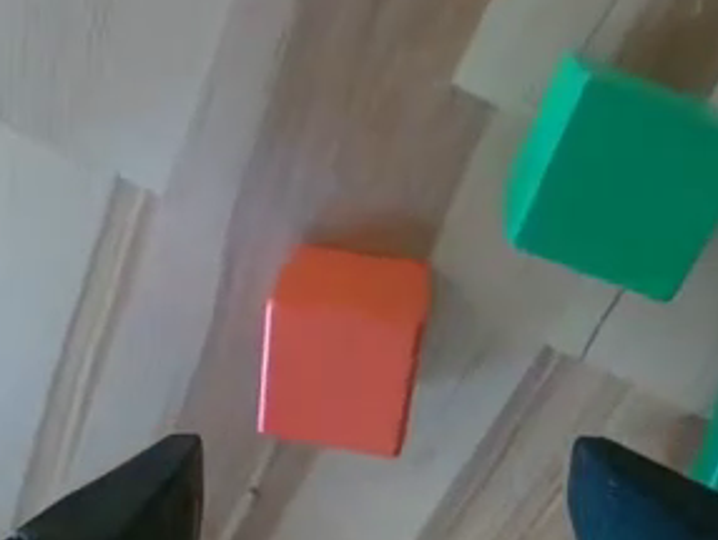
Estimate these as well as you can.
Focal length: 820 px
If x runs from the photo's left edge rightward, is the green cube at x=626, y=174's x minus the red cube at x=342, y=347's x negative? no
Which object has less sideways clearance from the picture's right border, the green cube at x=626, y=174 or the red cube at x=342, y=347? the green cube
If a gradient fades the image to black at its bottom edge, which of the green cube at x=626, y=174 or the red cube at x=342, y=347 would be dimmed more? the red cube
